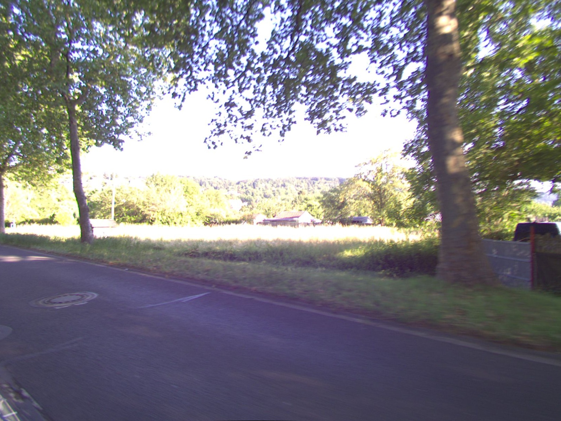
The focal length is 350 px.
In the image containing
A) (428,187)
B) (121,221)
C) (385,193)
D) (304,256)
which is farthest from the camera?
(121,221)

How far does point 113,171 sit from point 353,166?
105 feet

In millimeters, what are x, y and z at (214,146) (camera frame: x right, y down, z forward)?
(-1943, -1851, 10228)

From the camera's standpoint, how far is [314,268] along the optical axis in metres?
16.4

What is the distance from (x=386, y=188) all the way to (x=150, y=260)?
132ft

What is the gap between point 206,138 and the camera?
10064mm

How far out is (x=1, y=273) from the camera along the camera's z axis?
8318 mm

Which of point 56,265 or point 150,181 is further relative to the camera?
point 150,181

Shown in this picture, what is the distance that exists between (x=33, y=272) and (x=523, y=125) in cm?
1427

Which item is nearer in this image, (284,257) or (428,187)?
(428,187)

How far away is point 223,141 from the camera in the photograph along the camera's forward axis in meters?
10.1

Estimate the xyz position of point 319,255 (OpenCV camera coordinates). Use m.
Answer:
(1.95, 2.23, 17.80)

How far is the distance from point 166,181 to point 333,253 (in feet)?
183

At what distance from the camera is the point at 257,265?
17021mm

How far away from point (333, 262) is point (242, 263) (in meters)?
4.52

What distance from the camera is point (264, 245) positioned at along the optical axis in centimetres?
2153

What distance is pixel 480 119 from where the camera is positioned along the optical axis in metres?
13.7

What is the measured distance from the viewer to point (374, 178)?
157ft

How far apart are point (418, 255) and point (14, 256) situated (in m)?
15.4

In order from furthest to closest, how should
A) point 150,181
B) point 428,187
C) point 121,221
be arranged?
point 150,181, point 121,221, point 428,187

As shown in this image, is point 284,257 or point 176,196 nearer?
point 284,257

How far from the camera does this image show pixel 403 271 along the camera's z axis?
15.1 meters

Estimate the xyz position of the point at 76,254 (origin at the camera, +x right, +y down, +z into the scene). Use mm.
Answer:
(-6813, 1446, 11324)
